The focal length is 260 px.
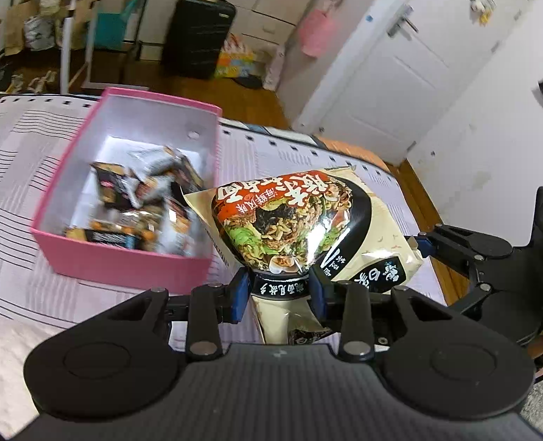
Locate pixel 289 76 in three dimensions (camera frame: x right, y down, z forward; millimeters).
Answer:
(112, -959, 1558)

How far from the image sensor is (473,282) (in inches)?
4.37

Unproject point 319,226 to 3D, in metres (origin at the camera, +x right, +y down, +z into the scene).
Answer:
(0.028, 0.003, 0.150)

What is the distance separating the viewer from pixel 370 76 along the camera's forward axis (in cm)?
123.5

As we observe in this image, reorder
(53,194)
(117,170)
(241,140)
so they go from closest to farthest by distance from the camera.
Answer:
(53,194) < (117,170) < (241,140)

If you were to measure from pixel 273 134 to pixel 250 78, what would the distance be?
131.4 centimetres

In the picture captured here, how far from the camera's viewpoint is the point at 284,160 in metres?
0.561

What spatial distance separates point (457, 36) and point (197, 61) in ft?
5.291

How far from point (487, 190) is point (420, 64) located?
35.12 inches

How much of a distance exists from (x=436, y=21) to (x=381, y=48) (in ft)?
1.353

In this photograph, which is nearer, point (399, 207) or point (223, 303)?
point (223, 303)

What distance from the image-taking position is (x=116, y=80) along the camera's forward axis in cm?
107.1

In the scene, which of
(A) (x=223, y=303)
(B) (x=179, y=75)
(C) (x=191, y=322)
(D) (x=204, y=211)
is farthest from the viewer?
(B) (x=179, y=75)

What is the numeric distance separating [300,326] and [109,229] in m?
0.264

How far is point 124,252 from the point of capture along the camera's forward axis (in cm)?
21.5

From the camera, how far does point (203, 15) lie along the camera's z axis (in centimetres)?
106.6

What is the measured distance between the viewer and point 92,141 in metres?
0.323

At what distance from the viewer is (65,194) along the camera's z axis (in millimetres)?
258

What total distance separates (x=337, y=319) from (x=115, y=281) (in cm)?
27.5

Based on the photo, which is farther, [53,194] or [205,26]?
[205,26]

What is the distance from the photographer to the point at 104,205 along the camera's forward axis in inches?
11.24

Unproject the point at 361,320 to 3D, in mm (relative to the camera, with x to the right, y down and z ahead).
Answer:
(28, 31, 75)

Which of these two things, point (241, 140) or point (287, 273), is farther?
point (241, 140)
